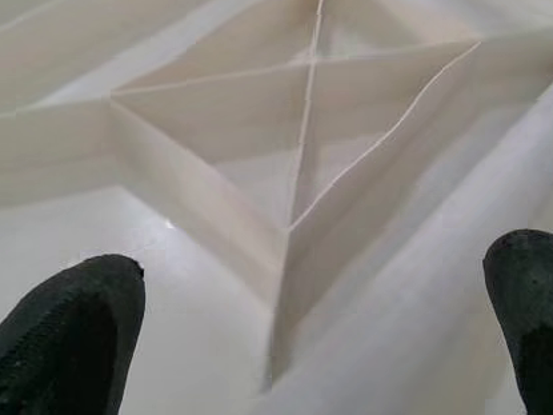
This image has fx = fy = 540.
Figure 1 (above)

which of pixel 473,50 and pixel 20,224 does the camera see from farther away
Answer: pixel 473,50
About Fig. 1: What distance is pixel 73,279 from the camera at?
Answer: 80 mm
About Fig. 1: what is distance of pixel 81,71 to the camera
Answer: 226 mm
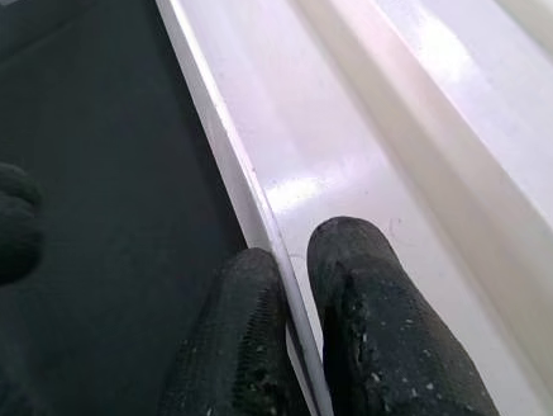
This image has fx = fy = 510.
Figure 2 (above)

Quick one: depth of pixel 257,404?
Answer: 62 mm
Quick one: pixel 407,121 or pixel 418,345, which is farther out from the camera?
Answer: pixel 407,121
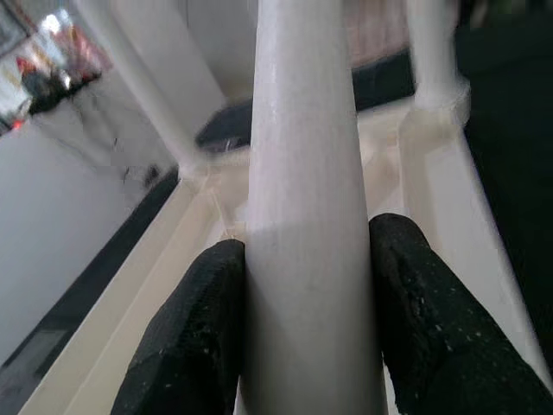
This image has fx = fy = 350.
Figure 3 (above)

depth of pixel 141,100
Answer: 380 mm
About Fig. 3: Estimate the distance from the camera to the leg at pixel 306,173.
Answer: 83 mm
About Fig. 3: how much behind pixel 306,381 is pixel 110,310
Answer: 239 mm
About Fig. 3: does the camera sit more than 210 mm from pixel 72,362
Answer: yes
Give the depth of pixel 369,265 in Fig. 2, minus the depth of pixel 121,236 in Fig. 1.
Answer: -100 mm
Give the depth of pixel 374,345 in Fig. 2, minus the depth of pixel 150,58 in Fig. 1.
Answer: -171 mm
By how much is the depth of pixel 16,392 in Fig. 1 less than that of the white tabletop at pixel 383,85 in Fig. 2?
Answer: 126 mm
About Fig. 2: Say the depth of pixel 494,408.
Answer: 61 mm
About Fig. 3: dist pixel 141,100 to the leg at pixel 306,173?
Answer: 351 mm
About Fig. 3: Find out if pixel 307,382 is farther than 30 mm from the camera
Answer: yes
